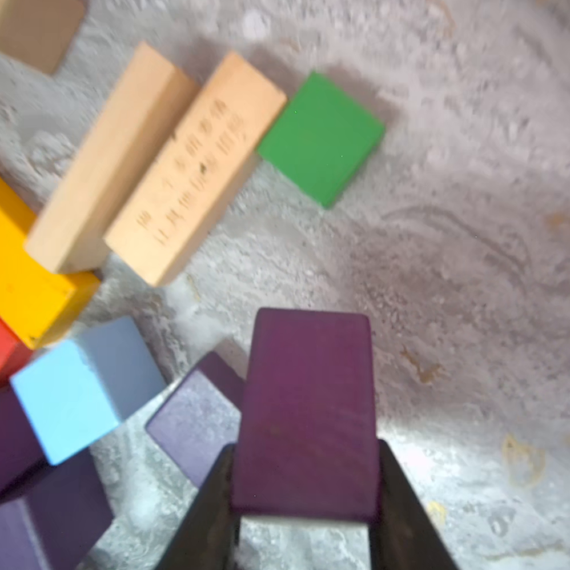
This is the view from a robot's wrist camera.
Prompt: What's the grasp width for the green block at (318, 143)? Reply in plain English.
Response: The green block at (318, 143) is roughly 0.029 meters across.

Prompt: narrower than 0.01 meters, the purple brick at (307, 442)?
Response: no

